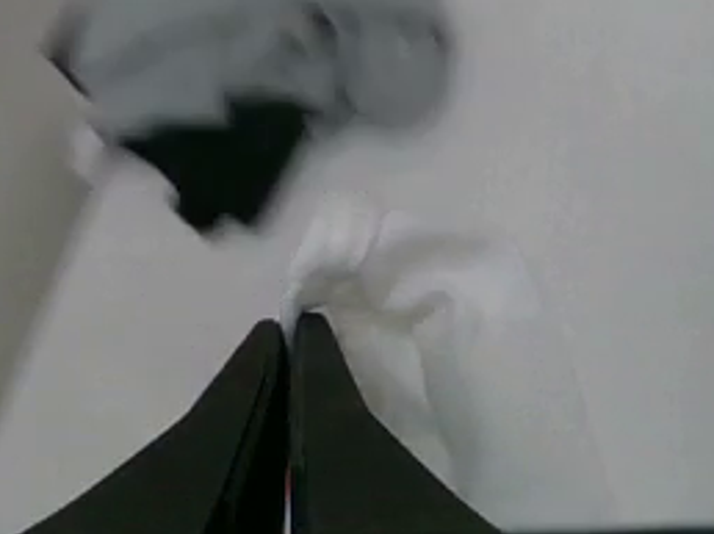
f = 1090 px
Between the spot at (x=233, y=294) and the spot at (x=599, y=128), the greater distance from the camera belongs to the spot at (x=233, y=294).
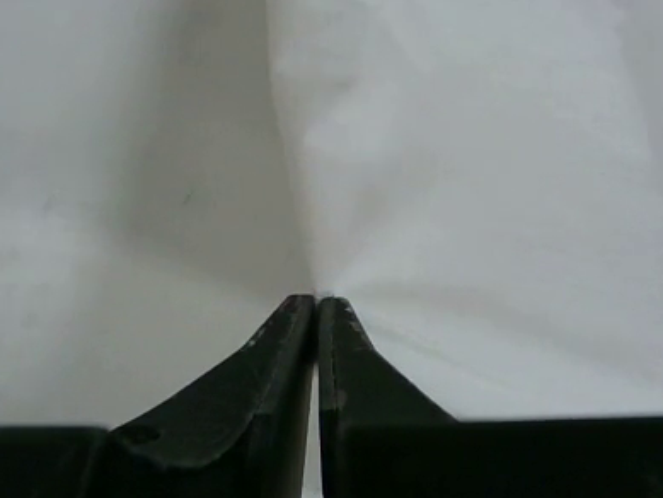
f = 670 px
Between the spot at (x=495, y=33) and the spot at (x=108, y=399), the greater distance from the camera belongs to the spot at (x=495, y=33).
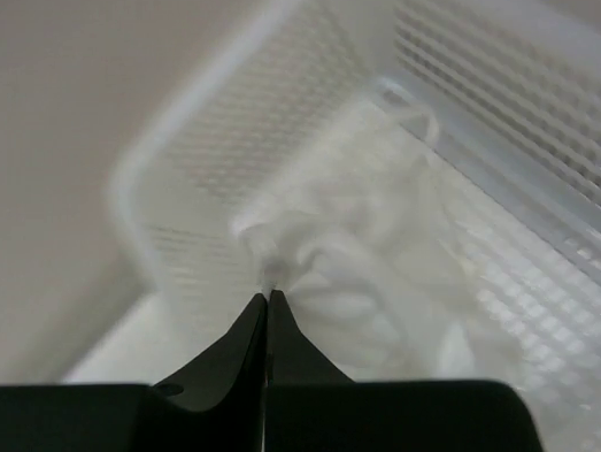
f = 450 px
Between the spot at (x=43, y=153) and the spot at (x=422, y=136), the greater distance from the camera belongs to the spot at (x=422, y=136).
